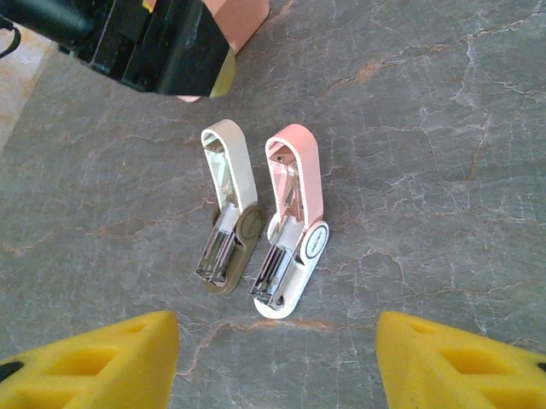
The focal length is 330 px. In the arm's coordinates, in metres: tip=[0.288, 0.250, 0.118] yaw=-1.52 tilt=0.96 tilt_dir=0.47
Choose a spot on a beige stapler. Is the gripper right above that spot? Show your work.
Beige stapler: pixel (229, 213)
Where the gripper would land: (374, 331)
Error right in the picture: about -0.080 m
Error up in the picture: about 0.073 m
Picture right, in the arm's axes = (cos(yaw), sin(yaw)) = (cos(-1.52), sin(-1.52)) = (0.051, -0.999)
Picture up, in the arm's axes = (-sin(yaw), cos(yaw)) = (0.999, 0.051)
Move = error right * picture right + error up * picture up = -0.080 * (0.051, -0.999) + 0.073 * (0.999, 0.051) = (0.069, 0.084) m
Goal = tip + move = (0.288, 0.250) + (0.069, 0.084) = (0.357, 0.334) m
Length of the move = sqrt(0.069^2 + 0.084^2) = 0.109 m
Lined up (within 0.02 m)? 0.109 >= 0.02, so no
